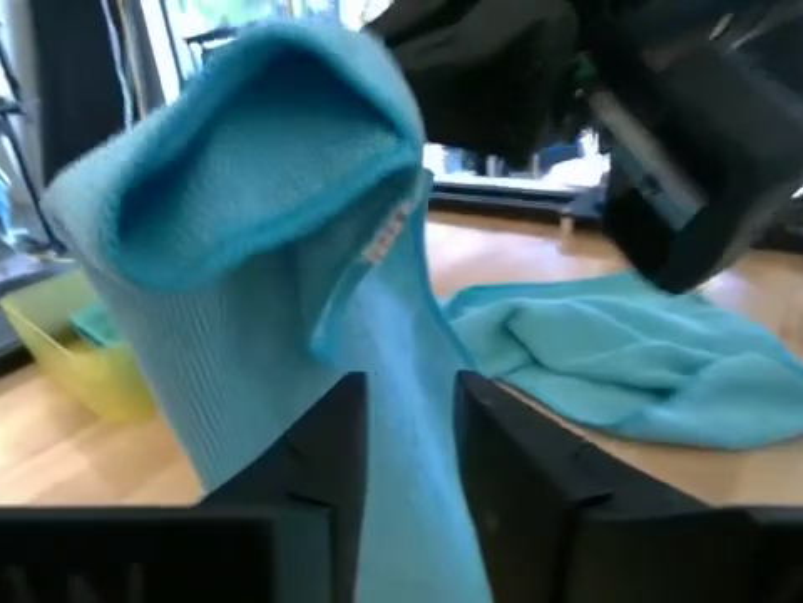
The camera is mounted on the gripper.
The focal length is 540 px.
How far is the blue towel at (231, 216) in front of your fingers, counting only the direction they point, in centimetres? Close to 0.8 centimetres.
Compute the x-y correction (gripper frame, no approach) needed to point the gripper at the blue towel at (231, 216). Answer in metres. It's 0.034 metres to the left and 0.036 metres up.
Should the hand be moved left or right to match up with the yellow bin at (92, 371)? It's left for the yellow bin at (92, 371).
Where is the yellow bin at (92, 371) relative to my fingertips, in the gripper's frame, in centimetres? In the gripper's frame, the offset from the fingertips to the yellow bin at (92, 371) is 18.9 centimetres to the left, 11.2 centimetres down and 23.5 centimetres forward.
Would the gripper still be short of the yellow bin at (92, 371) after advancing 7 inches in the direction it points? Yep.
